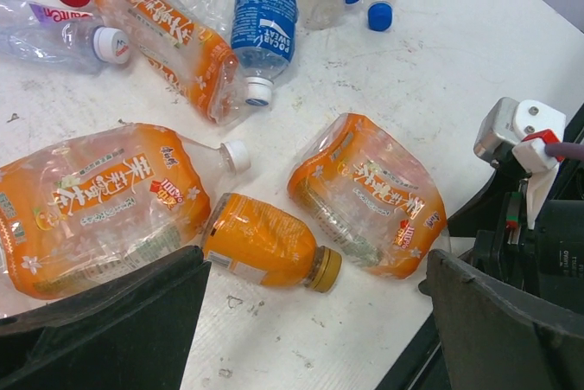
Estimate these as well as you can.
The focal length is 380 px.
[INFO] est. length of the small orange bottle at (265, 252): 11.9cm
